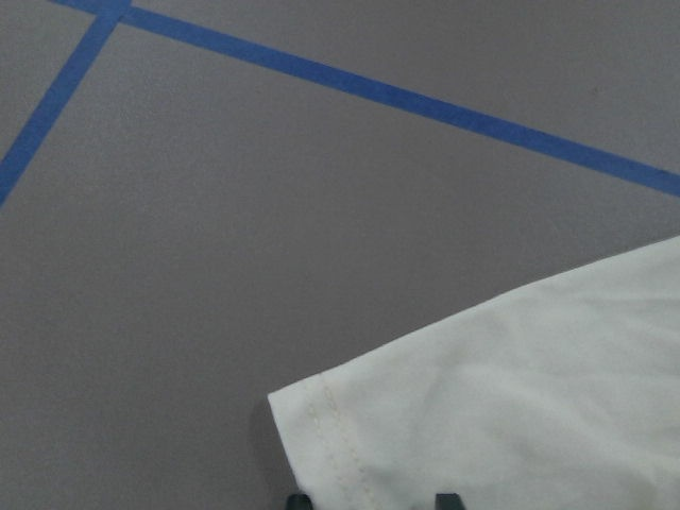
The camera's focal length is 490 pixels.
Does the surface at (562,213) appear deeper in the image than the surface at (317,427)? yes
depth of the surface at (355,296)
I need it in inches. Close to 6.9 inches.
From this vantage point, how far off is the surface at (293,312)? I need it in inches. Looks like 6.8 inches.
Between the surface at (562,213) and the surface at (236,277), how far is it? I need it in inches. Close to 5.0 inches.
Find the distance between the surface at (86,188) and the camera. I need it in inches. The depth is 7.3 inches.
Tell me the distance between the camera and the surface at (236,277). I need it in inches. I'd estimate 7.0 inches.
